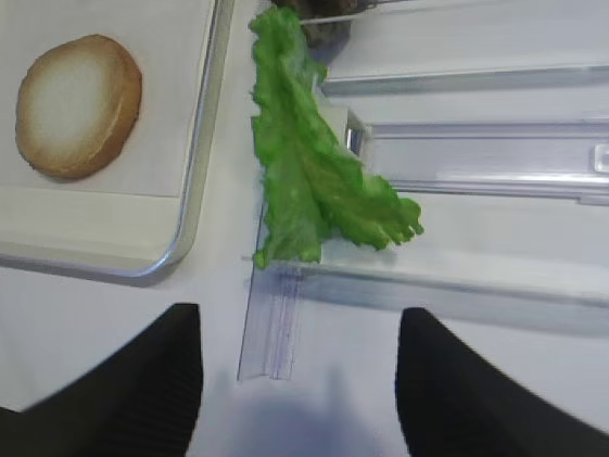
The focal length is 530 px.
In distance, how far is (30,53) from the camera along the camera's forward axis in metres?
0.389

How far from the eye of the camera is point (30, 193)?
36.7 cm

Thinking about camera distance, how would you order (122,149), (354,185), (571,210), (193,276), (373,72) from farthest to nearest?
(122,149) → (193,276) → (373,72) → (571,210) → (354,185)

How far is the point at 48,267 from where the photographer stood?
1.148ft

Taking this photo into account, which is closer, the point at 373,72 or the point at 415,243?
the point at 415,243

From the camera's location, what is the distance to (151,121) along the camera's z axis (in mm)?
332

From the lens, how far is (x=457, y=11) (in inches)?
10.47

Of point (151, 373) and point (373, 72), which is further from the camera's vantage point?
point (373, 72)

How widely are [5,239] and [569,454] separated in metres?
0.388

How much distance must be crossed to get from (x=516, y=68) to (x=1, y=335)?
1.152ft

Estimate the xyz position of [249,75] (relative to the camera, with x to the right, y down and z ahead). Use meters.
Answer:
(-0.032, -0.090, 0.311)

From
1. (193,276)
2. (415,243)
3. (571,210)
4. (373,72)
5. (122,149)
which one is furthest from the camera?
(122,149)

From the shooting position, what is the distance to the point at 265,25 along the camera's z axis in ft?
0.607

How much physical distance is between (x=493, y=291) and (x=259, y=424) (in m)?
0.133

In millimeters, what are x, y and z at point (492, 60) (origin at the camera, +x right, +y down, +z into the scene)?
(90, -81, 255)

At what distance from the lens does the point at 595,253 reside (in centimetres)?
22.3

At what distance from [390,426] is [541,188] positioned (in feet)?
0.417

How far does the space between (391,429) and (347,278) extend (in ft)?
0.237

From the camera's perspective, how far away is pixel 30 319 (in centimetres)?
34.9

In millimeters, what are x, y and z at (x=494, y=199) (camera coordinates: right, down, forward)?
(87, -13, 243)

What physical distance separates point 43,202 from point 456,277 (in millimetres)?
274

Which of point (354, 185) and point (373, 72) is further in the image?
point (373, 72)

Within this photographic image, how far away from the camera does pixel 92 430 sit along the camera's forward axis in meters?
0.068
